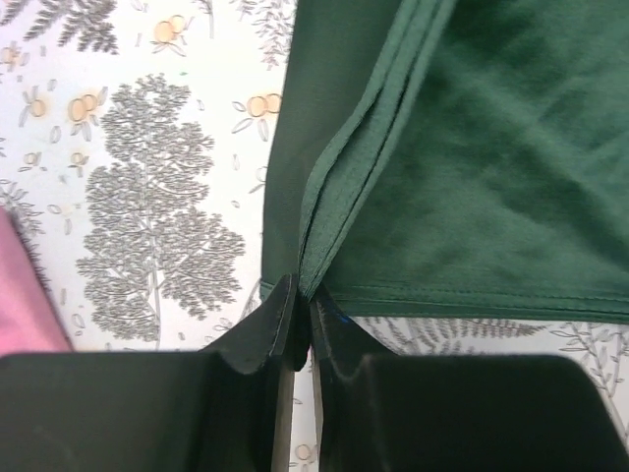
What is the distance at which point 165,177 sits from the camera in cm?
18.7

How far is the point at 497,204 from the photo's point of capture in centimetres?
15.7

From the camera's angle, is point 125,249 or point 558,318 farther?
point 125,249

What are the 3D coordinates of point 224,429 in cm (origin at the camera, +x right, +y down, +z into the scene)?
(-1.0, 2.4, 4.8)

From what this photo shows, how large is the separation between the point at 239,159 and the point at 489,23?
0.120 metres

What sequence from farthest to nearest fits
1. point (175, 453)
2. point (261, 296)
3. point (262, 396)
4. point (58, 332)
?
point (58, 332)
point (261, 296)
point (262, 396)
point (175, 453)

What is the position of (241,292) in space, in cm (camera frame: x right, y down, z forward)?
(-3.1, 2.5, 18.3)

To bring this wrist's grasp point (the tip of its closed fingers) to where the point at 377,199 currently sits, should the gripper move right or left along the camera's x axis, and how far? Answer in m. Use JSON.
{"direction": "right", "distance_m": 0.031}

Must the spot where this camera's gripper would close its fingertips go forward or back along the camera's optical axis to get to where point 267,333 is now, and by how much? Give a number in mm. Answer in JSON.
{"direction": "back", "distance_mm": 60}

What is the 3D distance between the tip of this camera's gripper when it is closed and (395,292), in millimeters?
43

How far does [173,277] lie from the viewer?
18.8cm

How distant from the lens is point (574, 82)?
15.0 centimetres

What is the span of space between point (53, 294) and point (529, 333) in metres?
0.231

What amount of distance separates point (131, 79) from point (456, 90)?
0.153m

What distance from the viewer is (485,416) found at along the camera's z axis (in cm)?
3.0

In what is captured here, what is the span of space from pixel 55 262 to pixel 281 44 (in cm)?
15.9

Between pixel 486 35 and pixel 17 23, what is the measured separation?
23.1 cm

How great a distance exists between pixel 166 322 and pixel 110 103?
0.113 metres

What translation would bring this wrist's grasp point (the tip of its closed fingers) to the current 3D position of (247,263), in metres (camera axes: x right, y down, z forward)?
(-0.027, -0.007, 0.032)

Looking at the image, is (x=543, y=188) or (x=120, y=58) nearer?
(x=543, y=188)

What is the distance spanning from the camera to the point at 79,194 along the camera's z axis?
196 mm

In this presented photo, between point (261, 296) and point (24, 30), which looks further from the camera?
point (24, 30)

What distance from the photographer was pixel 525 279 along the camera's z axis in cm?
15.7

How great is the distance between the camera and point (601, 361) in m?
0.156

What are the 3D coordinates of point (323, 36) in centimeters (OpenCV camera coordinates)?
(0.7, -8.3, 15.8)

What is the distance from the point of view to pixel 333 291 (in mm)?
169

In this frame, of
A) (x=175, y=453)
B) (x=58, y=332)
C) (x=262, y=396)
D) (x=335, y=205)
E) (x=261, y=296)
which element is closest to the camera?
(x=175, y=453)
